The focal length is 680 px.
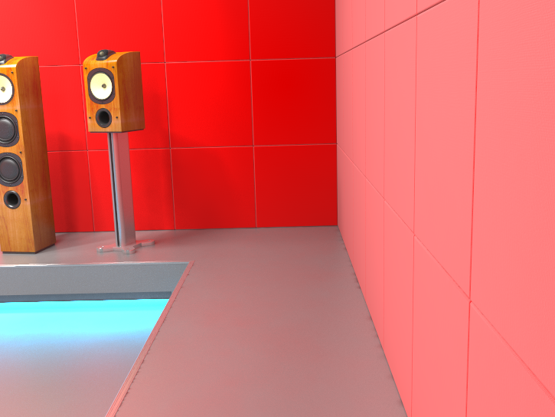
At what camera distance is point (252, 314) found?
2.59 m

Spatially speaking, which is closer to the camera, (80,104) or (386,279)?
(386,279)

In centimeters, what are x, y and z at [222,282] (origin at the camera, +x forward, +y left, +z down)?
(302, 25, 33)

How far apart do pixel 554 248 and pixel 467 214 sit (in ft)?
1.21

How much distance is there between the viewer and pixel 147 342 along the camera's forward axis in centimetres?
233

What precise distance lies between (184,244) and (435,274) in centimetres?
255

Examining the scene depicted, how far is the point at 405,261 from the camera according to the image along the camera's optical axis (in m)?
1.74

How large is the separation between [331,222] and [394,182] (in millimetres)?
2276

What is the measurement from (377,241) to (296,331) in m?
0.43

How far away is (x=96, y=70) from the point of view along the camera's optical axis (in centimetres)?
348

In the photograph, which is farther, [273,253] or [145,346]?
[273,253]

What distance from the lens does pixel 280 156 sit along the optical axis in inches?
161

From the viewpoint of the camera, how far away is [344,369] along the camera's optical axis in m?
2.06

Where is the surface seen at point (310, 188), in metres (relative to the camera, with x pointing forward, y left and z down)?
(4.11, -0.20, -0.12)

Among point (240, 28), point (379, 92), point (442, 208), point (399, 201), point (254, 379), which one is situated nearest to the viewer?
point (442, 208)

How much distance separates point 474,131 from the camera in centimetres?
107

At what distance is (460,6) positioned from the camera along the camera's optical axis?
1.14 meters

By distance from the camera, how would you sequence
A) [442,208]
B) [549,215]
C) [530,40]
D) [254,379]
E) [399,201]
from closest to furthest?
[549,215] → [530,40] → [442,208] → [399,201] → [254,379]

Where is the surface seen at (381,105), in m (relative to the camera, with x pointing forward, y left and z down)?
(2.11, -0.32, -0.32)

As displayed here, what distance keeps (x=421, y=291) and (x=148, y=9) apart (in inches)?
116

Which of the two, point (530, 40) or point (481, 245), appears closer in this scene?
point (530, 40)

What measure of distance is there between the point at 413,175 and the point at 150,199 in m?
2.77

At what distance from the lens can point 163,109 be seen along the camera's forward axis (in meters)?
4.04
